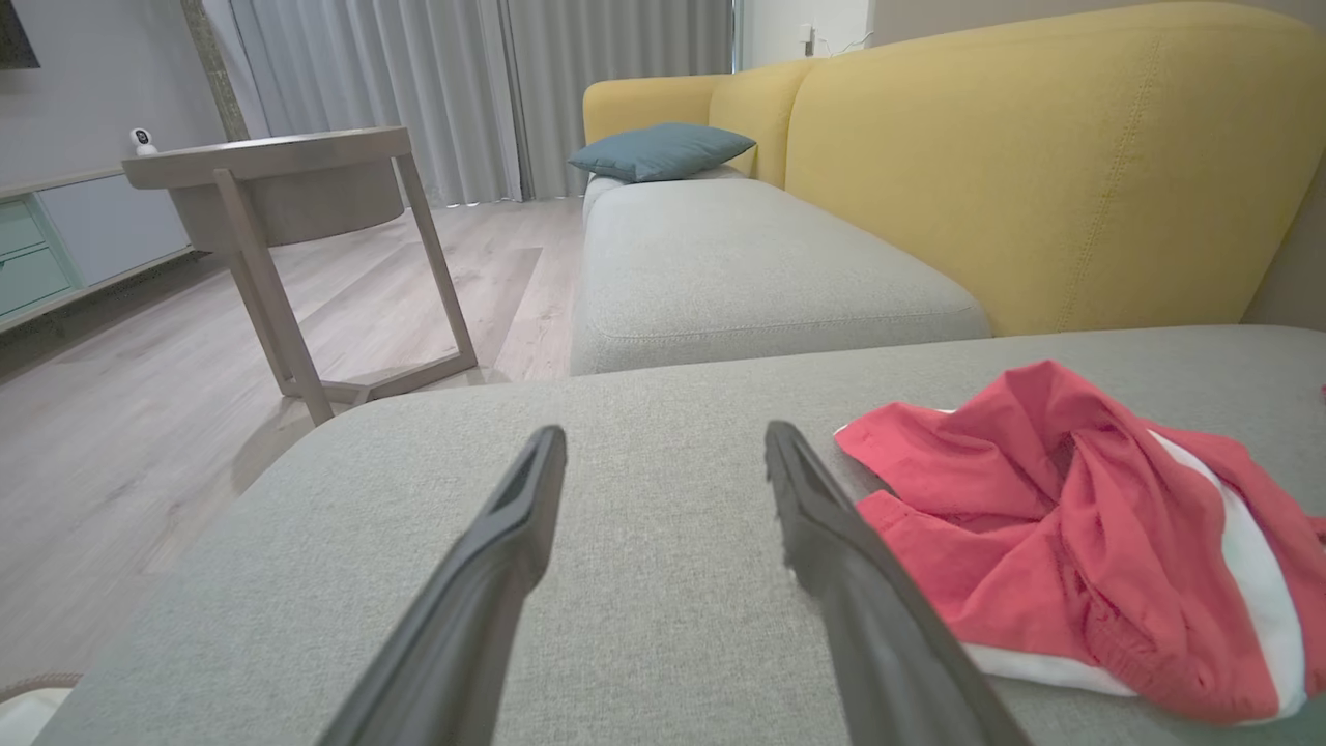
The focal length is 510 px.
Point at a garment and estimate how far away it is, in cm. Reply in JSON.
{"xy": [1106, 547], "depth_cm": 19.5}
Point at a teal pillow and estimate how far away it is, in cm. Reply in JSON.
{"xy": [669, 151], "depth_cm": 159.2}
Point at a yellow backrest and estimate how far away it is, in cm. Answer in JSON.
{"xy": [1074, 153], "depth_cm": 56.4}
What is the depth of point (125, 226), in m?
1.803
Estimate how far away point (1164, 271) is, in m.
0.571
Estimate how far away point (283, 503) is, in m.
0.336
